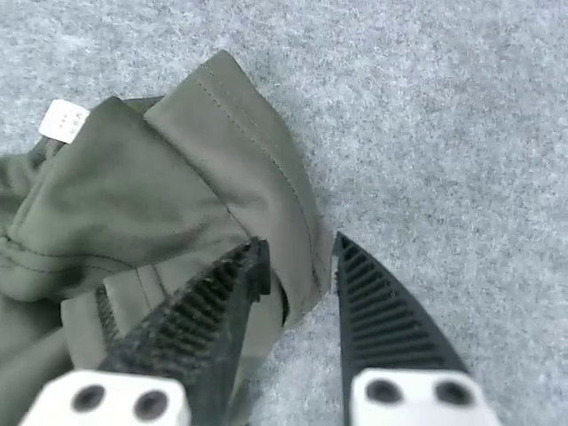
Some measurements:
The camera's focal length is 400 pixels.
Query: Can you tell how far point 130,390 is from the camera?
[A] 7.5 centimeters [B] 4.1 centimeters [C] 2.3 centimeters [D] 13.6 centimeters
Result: A
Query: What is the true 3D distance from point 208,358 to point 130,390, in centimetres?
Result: 1.8 centimeters
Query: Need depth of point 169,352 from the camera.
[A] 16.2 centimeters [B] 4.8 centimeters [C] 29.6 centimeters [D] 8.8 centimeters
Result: D
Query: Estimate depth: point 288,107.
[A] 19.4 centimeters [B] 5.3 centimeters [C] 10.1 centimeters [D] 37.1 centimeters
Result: A
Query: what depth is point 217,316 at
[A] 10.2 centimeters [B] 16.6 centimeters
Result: A
